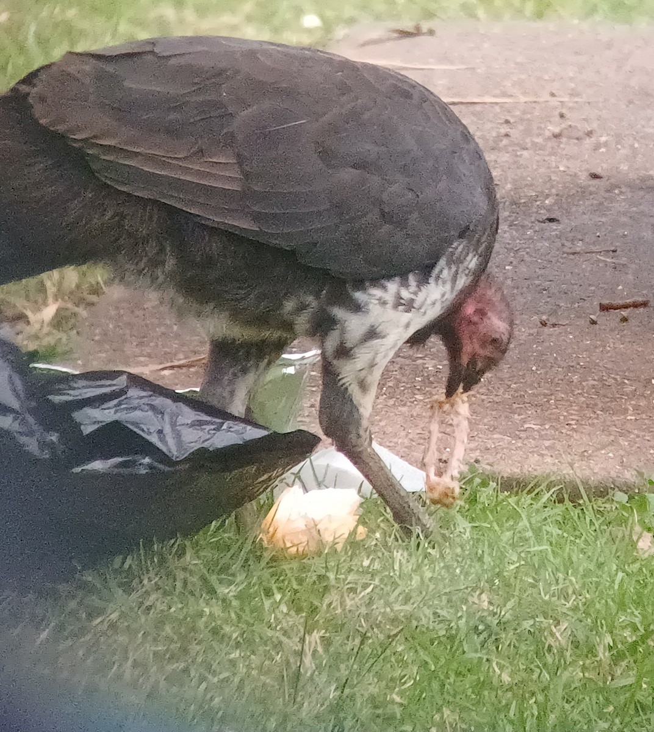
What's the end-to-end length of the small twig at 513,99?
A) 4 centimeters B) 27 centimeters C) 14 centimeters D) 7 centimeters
C

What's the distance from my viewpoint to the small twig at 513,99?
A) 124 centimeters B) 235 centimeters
A

